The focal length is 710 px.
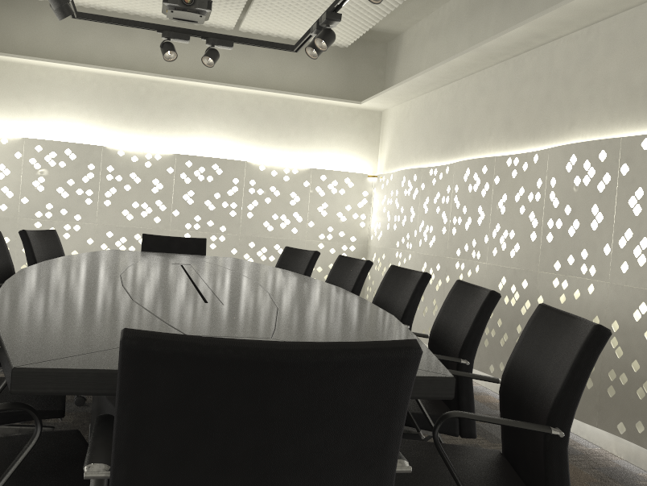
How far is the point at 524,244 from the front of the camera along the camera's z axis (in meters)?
3.85

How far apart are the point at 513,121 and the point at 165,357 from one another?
3685 millimetres

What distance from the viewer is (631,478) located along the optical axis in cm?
282

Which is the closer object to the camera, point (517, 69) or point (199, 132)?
point (517, 69)

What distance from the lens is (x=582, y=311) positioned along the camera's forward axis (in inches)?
131

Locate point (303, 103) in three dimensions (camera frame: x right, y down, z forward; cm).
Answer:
(-18, -128, 654)

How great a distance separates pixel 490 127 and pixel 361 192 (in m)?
2.18

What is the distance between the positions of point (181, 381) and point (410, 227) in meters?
4.77

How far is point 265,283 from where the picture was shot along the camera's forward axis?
113 inches

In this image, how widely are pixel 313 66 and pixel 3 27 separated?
259cm

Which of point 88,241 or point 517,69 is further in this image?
point 88,241

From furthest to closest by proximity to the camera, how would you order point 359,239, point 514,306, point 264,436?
point 359,239 → point 514,306 → point 264,436

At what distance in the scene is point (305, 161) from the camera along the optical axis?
657 centimetres

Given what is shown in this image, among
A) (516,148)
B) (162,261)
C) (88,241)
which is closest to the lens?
(162,261)

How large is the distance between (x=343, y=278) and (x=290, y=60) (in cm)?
337

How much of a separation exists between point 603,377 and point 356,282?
47.3 inches

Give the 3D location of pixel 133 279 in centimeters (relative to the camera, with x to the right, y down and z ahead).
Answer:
(-69, 13, 262)

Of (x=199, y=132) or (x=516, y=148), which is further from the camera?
(x=199, y=132)

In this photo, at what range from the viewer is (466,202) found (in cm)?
462

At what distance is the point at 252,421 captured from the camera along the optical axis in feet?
3.18

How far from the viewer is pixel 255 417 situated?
97 cm

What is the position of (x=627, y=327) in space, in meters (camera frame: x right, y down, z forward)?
(1.29, 0.36, 2.98)

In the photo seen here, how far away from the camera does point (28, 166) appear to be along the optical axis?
588 centimetres
